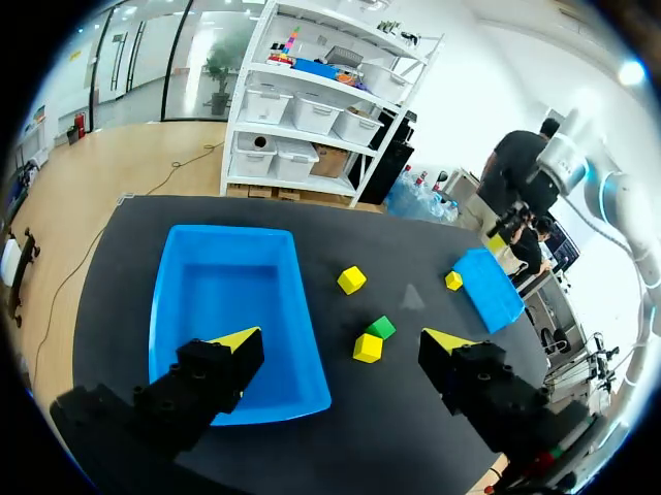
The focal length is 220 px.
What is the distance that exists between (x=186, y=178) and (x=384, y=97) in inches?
63.51

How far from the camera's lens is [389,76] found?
3.577ft

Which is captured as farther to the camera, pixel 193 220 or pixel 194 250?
pixel 193 220

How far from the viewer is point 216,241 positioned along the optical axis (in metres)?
0.257

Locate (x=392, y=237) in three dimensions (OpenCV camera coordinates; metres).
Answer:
(0.127, -0.035, 0.519)

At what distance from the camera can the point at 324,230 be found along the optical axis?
1.433 feet

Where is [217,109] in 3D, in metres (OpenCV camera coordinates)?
(-1.550, -1.793, 1.974)

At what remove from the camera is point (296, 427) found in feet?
0.619

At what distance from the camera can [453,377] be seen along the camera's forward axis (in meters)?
0.071

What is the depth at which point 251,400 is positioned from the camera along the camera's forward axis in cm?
19.2

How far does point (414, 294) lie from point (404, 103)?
1493 millimetres

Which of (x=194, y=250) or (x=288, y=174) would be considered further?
(x=288, y=174)

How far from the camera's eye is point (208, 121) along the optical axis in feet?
6.798

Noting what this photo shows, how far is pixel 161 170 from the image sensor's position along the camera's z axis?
126.2cm

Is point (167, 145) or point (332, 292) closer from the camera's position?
point (332, 292)

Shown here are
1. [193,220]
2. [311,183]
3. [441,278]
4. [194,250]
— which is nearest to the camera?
[194,250]

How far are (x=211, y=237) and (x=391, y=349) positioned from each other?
1.020 feet

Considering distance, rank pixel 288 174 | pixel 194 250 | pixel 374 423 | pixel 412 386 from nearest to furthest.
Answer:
pixel 374 423 < pixel 194 250 < pixel 412 386 < pixel 288 174

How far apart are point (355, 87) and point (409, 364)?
5.339 ft

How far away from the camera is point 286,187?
1645 mm

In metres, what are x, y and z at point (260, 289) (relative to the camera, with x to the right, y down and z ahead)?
(-0.114, 0.053, 0.294)

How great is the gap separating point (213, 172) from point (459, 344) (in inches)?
75.85

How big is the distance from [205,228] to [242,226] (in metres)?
0.118
